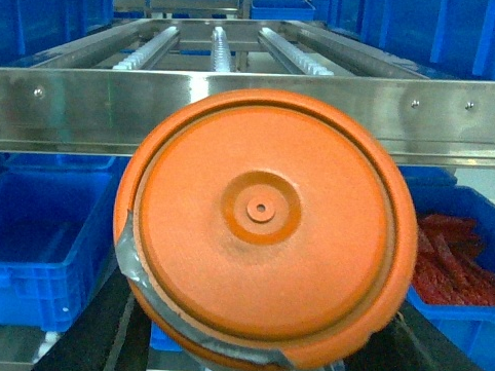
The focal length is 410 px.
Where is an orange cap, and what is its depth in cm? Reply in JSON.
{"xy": [271, 209], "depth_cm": 6.7}
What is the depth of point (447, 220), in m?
1.013
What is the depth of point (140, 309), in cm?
7.5
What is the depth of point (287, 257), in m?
0.066
